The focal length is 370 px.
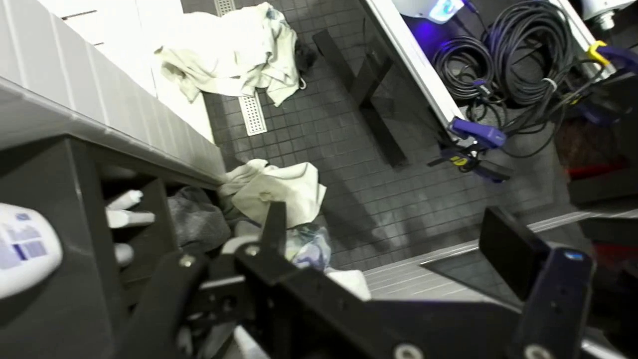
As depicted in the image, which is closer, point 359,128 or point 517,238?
point 517,238

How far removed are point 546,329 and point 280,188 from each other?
1.26 meters

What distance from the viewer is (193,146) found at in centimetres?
112.1

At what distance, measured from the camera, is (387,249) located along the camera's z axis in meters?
1.43

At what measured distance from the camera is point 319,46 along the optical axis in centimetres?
145.9

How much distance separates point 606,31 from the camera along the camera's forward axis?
2.107 ft

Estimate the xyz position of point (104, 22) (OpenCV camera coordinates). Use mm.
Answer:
(-516, -378, 879)

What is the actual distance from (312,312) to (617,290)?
0.10m

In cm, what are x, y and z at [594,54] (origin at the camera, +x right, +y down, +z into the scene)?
(46.6, -21.2, 62.1)

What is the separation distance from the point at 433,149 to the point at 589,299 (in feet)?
4.69

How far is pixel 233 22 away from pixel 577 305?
1563 mm

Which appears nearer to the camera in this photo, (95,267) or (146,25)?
(95,267)

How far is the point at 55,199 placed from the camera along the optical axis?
506 mm

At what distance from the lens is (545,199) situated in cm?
145.7

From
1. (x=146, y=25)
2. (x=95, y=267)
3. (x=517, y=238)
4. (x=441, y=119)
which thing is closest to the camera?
(x=517, y=238)

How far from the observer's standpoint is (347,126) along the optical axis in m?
1.45

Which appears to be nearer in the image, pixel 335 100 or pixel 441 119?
pixel 441 119

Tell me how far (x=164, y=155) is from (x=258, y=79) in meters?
0.69

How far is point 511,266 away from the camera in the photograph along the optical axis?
0.452 ft

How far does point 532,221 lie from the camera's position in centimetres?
145.4

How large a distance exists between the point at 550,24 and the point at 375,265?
1.01 meters

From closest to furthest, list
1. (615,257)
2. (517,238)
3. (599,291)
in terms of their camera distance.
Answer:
(599,291)
(517,238)
(615,257)

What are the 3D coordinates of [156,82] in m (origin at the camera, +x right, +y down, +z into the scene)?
(-0.644, -0.385, 1.443)
